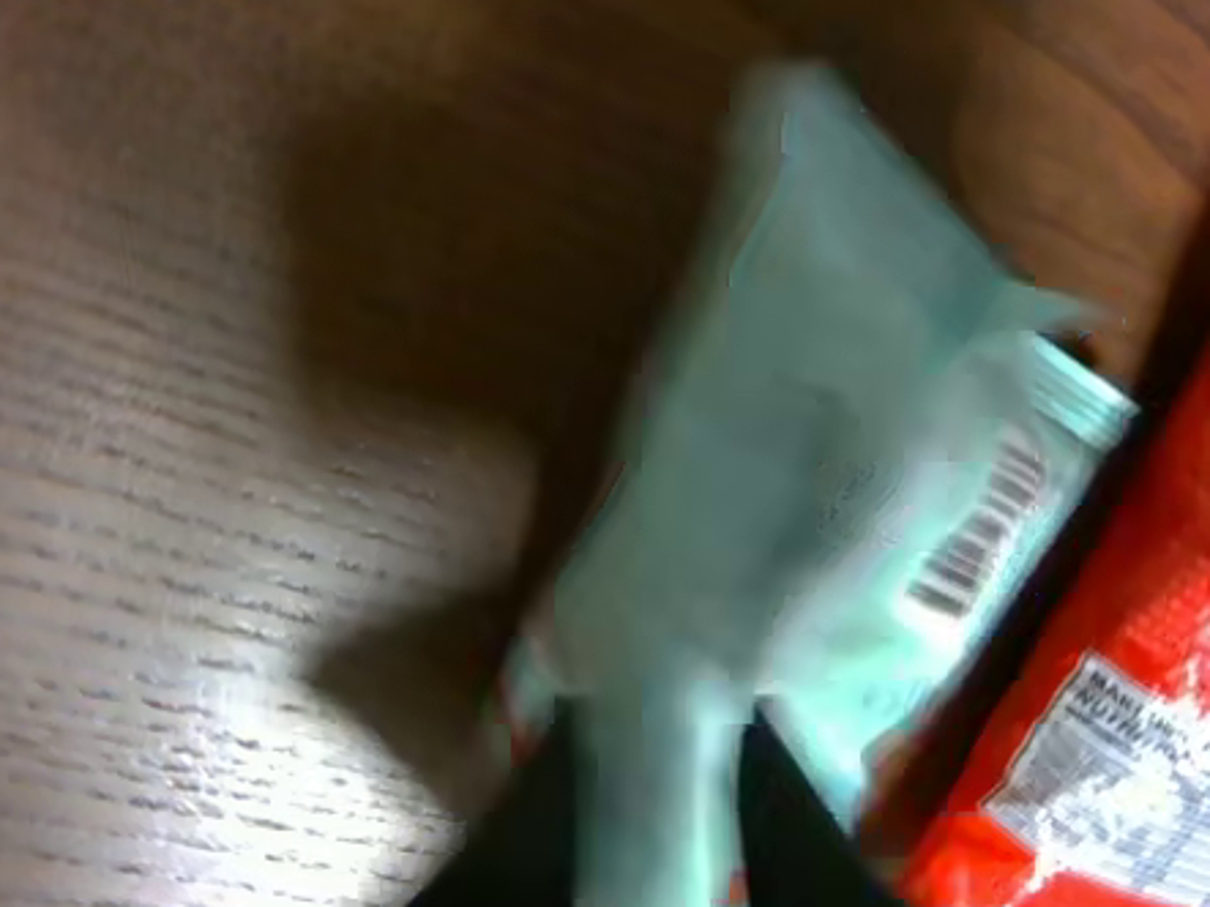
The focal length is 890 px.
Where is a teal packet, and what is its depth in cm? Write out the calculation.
Pixel: (834, 400)
Opposite edges: (616, 458), (995, 613)
Apparent size = √((995 − 616)² + (613 − 458)²) = 409 px
Actual size ≈ 5.7 cm
Depth = focal length × actual size / apparent size = 890 × 5.7 / 409 = 12.4 cm
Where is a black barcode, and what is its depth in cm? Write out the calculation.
Pixel: (965, 561)
Opposite edges: (934, 611), (1034, 448)
Apparent size = √((1034 − 934)² + (611 − 448)²) = 191 px
Actual size ≈ 2.6 cm
Depth = focal length × actual size / apparent size = 890 × 2.6 / 191 = 12.1 cm
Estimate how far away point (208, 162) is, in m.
0.102
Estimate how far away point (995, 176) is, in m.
0.128
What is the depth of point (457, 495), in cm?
12.2
